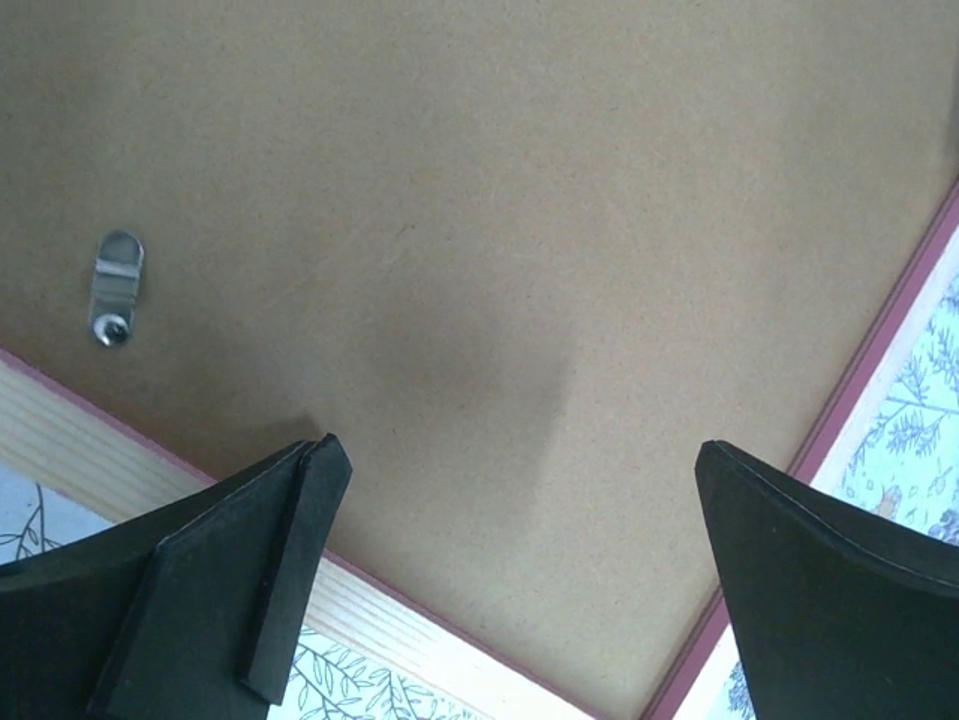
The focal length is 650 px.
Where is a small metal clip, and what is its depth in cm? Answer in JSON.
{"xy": [114, 285], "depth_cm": 13.1}
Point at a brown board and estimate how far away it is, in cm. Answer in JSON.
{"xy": [484, 225], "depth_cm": 17.1}
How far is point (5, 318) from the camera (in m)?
0.123
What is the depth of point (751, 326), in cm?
22.8
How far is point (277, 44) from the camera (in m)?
0.140
